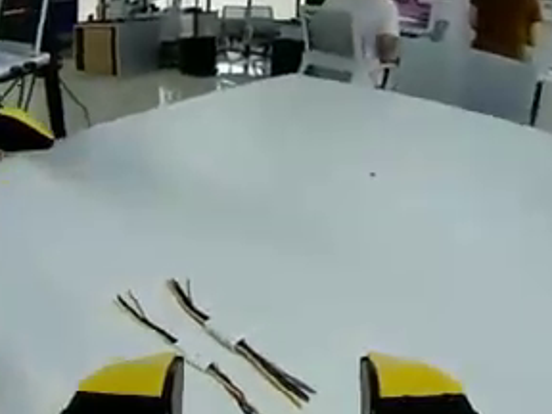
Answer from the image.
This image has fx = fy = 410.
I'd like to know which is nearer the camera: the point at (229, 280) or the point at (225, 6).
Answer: The point at (229, 280).
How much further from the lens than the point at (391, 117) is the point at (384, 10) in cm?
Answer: 119.7 cm.
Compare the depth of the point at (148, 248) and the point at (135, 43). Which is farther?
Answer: The point at (135, 43).
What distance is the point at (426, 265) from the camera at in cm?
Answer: 38.4 cm.
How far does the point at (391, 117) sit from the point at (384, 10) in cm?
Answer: 154.9 cm.
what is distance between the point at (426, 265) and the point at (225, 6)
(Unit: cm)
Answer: 578.0 cm.
